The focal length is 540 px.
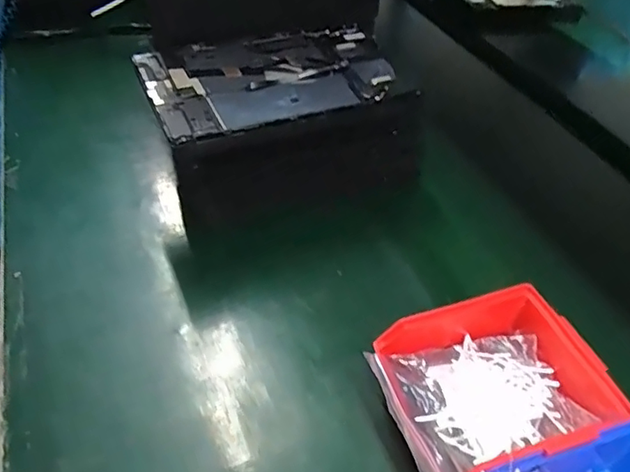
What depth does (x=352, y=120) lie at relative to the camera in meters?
0.485

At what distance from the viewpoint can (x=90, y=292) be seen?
1.547 feet

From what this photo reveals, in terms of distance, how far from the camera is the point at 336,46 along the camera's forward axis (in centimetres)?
54.1

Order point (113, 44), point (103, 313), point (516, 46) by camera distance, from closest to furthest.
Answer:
point (103, 313) < point (113, 44) < point (516, 46)

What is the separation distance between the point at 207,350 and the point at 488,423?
220mm

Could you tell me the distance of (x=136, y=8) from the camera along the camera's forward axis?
29.78 inches

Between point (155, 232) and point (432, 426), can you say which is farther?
point (155, 232)

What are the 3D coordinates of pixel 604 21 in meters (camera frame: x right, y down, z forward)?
(0.691, -0.513, 1.286)

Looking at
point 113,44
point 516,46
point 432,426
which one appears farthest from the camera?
point 516,46

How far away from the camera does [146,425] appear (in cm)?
39.1

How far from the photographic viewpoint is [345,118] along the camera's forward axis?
1.575ft

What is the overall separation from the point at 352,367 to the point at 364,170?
0.211m

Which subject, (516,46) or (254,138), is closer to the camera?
(254,138)

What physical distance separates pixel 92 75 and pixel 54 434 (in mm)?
520

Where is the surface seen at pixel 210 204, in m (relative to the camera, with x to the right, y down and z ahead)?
(-0.098, -0.030, 0.507)

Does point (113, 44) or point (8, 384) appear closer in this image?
point (8, 384)

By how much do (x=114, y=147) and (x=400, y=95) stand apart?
33.7cm

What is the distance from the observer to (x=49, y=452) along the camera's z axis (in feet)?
1.233

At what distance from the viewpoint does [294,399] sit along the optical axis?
0.417m

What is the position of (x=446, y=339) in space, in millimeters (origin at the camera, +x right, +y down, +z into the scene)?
(103, 81, 422)

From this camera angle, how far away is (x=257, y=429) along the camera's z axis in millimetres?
395

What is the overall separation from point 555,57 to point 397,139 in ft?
3.557

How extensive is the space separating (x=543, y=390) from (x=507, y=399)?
34 millimetres
